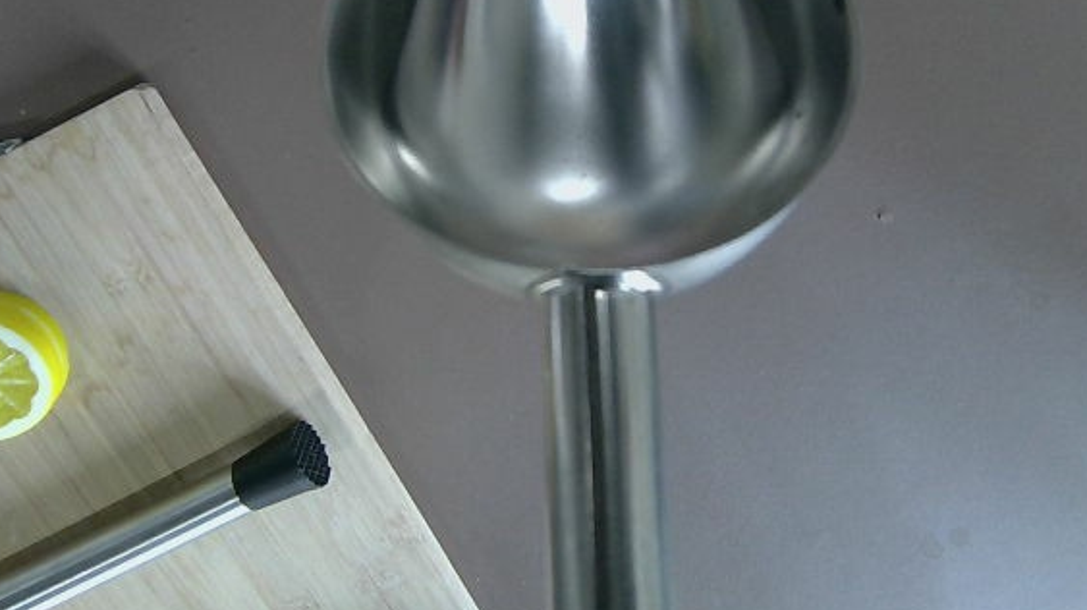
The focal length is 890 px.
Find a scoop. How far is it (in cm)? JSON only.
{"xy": [591, 29], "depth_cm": 12.9}
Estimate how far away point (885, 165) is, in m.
0.42
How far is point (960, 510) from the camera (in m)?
0.47
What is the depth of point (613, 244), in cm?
11.7
